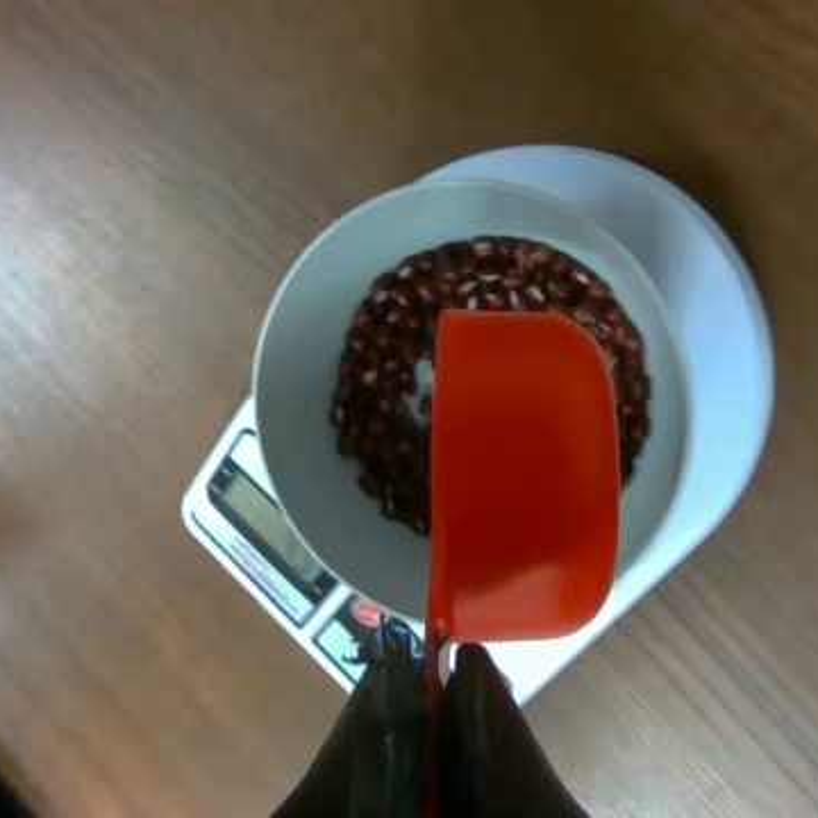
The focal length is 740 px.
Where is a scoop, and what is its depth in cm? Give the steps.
Pixel: (523, 421)
Opposite edges: (431, 514), (617, 519)
Apparent size = √((617 - 431)² + (519 - 514)²) = 186 px
Real size ≈ 2.7 cm
Distance = focal length · real size / apparent size = 740 · 2.7 / 186 = 10.7 cm
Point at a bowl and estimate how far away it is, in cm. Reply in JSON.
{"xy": [428, 214], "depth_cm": 20.0}
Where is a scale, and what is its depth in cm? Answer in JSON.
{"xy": [639, 205], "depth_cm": 21.4}
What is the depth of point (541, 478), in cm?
10.5
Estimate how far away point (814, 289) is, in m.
0.237
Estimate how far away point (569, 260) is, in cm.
21.0
